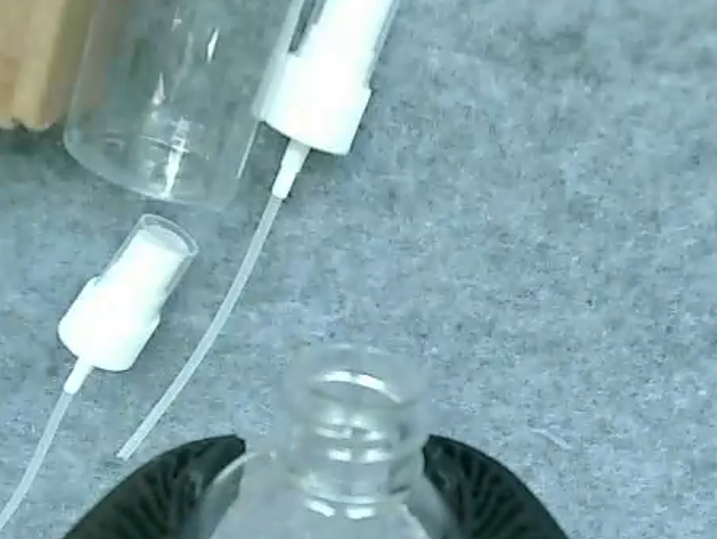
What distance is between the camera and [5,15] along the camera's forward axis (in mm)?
180

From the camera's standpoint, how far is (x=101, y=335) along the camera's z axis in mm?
192

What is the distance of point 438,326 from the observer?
21.0 centimetres

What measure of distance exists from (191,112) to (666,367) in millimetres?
154

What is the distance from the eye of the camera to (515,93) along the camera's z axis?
0.186 meters

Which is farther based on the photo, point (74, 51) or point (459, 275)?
point (459, 275)

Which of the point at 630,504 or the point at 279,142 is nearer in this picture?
the point at 279,142

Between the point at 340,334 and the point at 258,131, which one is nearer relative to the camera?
the point at 258,131

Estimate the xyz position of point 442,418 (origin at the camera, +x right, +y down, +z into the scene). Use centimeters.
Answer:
(2.6, 4.7, 22.2)

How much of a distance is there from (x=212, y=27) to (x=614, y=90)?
102 mm

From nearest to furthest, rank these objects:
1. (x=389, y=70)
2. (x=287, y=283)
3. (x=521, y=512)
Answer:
(x=521, y=512) < (x=389, y=70) < (x=287, y=283)

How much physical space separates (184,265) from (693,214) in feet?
0.453

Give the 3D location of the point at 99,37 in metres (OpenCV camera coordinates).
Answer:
(-0.059, -0.053, 0.169)

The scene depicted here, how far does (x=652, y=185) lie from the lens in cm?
19.4

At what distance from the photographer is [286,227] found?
201 millimetres

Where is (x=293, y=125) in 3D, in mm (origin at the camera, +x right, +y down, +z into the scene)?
(-15, -34, 170)

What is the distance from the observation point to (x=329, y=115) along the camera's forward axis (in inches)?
6.65

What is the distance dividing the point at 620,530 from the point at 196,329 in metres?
0.153

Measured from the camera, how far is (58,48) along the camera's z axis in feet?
0.478

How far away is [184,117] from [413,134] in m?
0.060

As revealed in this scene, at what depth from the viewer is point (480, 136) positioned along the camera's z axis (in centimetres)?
19.0

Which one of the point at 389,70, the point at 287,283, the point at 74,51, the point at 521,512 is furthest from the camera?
the point at 287,283

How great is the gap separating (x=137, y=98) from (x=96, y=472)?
122mm
